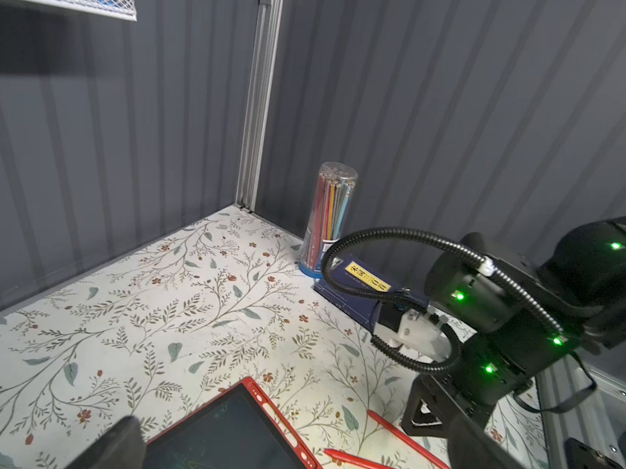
How far across, left or right, is the red stylus at (x=335, y=454) from the jaws? In cm, please. -> The lateral shift required before the jaws line up with the red stylus at (x=335, y=454) is 4.9 cm right.
Is the tablet at (x=229, y=468) sitting left or right of the fingertips? -> Relative to the gripper, the tablet at (x=229, y=468) is on the left.
how far do I still have to push forward to be even with the tablet at (x=229, y=468)
In cm, please. -> Counting only the direction the gripper points, the tablet at (x=229, y=468) is ahead of the jaw tips by 13.7 cm.
How far away along the pointing direction is the red stylus at (x=335, y=454) from the gripper fingertips? In cm, please. -> The approach depth from the fingertips to the red stylus at (x=335, y=454) is about 16.4 cm.
In its own camera frame, must the tool tip rise or drop to point straight at the tablet at (x=229, y=468)? -> To aim directly at the tablet at (x=229, y=468), the end effector must shift, in its own camera frame, down.
